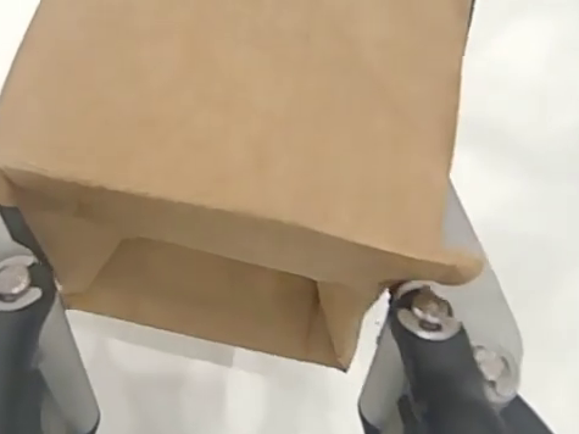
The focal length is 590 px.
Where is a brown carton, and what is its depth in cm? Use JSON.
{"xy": [220, 138], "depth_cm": 9.6}
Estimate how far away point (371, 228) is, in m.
0.091
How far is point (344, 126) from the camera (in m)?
0.098
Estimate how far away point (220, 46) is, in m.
0.105
